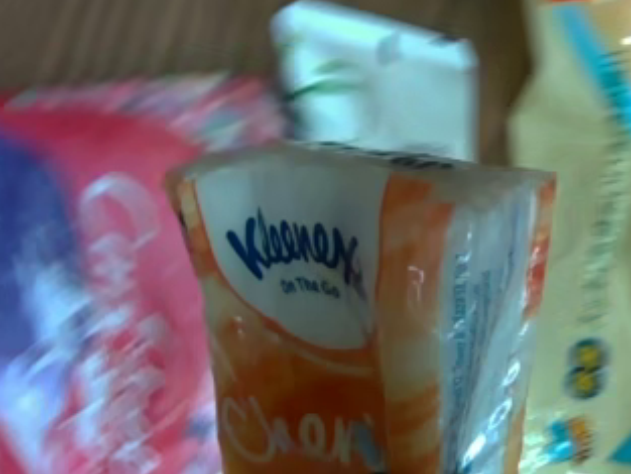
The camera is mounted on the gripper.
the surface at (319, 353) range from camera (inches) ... 3.6
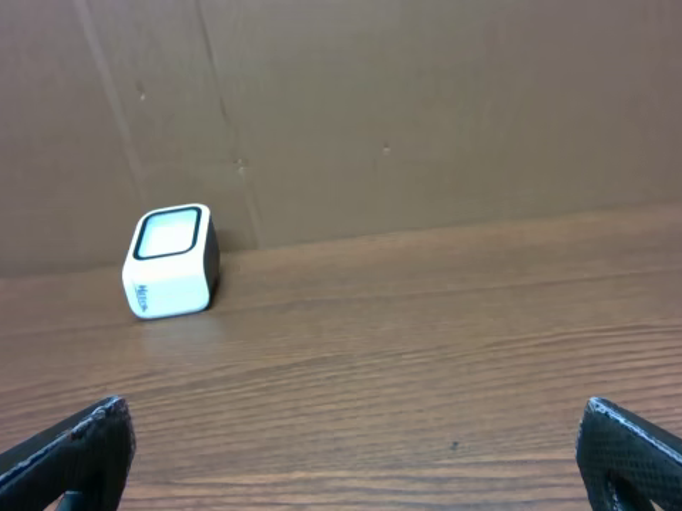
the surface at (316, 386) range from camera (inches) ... 14.9
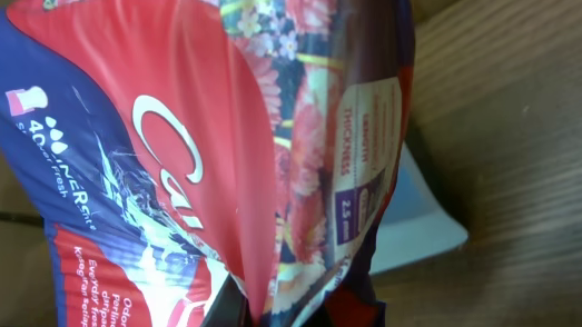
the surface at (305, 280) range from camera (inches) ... 2.7
